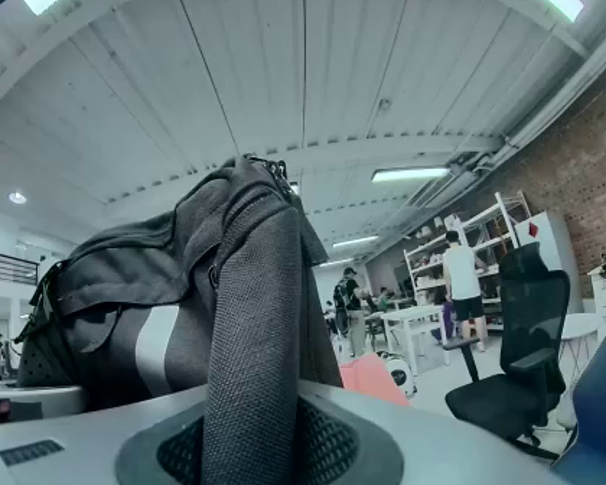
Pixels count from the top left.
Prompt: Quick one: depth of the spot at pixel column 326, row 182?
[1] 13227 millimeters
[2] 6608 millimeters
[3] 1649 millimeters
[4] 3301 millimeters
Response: 4

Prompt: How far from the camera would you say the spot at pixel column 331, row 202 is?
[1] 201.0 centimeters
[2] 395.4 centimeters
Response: 2

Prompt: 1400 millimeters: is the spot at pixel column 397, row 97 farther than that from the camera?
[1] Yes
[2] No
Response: 1

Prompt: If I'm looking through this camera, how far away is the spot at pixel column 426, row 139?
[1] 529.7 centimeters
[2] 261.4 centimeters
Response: 2

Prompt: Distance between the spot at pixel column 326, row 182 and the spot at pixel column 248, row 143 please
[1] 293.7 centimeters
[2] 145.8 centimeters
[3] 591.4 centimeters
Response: 2

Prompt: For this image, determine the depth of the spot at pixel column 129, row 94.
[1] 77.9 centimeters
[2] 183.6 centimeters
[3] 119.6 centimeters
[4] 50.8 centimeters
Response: 3

